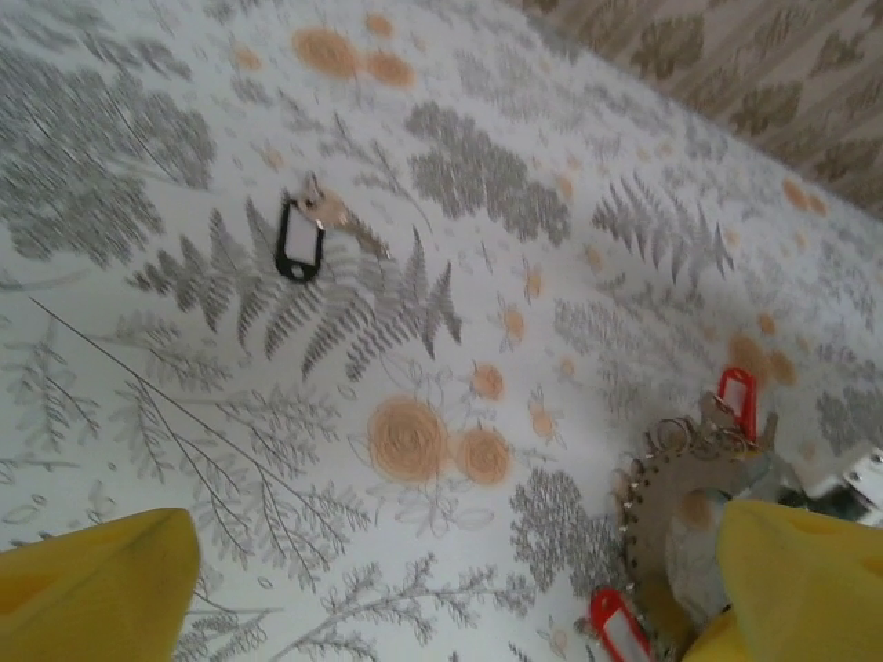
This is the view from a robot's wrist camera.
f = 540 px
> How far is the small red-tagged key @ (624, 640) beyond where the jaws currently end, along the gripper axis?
~9.9 cm
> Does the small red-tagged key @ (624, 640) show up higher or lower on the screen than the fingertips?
lower
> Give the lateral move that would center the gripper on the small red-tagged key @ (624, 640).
right by 8.5 cm
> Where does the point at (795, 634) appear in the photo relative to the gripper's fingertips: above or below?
below
